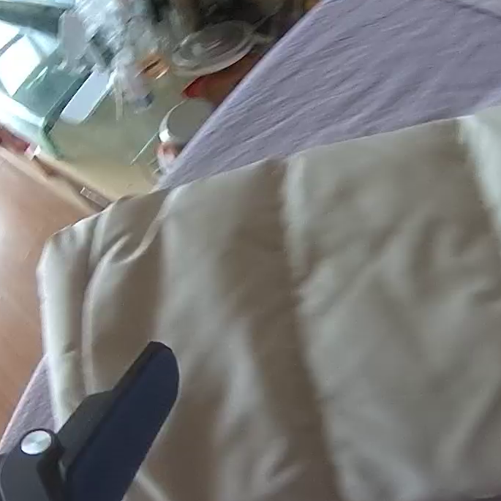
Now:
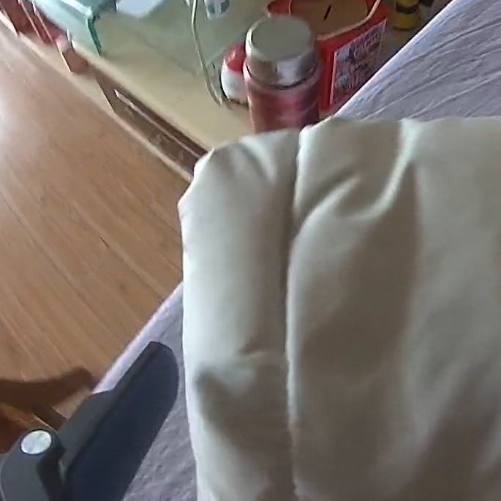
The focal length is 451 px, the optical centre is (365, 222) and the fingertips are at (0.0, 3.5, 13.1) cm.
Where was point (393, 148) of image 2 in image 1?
[157, 209]
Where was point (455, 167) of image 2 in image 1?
[193, 214]
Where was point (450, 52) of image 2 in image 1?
[239, 118]
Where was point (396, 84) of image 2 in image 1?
[194, 157]
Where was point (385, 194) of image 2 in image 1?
[142, 243]
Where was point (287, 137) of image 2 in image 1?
[101, 214]
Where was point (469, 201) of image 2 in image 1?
[199, 237]
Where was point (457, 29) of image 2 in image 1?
[249, 96]
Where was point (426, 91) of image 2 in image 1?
[216, 156]
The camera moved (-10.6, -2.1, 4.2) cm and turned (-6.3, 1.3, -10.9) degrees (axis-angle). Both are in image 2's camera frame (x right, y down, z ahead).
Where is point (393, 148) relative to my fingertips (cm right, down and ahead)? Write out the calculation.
Same point in image 1: (157, 209)
Lens distortion: too large to triangulate
Depth by eye ≈ 14.6 cm
Right of the camera = (x - centre x) * depth / focal length = (393 - 365) * 14.6 / 451 = 0.9 cm
Down from the camera = (y - centre y) * depth / focal length = (148 - 222) * 14.6 / 451 = -2.4 cm
From the fingertips = (right, down, depth) - fingertips = (0.9, -2.4, 14.6) - (0.0, 3.5, 13.1) = (0.9, -5.9, 1.5) cm
Would closing now pinch that exact spot? no
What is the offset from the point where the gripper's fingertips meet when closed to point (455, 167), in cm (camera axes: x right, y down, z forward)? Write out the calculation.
Same point in image 1: (193, 214)
Lens distortion: small
With the camera's turn undone = (193, 214) rotated by (6.3, -1.3, 10.9) degrees = (189, 130)
Parallax in x = 189 - 455 = -266 px
Pixels from centre = 189 - 365 = -176 px
Depth = (focal length * move right - pixels from centre * move ahead) / parallax = (451 * (-10.6) - (-176) * 4.2) / (-266) = (-4780.6 - (-739.2)) / (-266) = -4041.4 / (-266) = 15.2 cm
Right of the camera = (x - centre x) * depth / focal length = (455 - 365) * 15.2 / 451 = 3.0 cm
Down from the camera = (y - centre y) * depth / focal length = (167 - 222) * 15.2 / 451 = -1.9 cm
From the fingertips = (right, down, depth) - fingertips = (3.0, -1.9, 15.2) - (0.0, 3.5, 13.1) = (3.0, -5.4, 2.1) cm
Would closing now pinch that exact spot? no
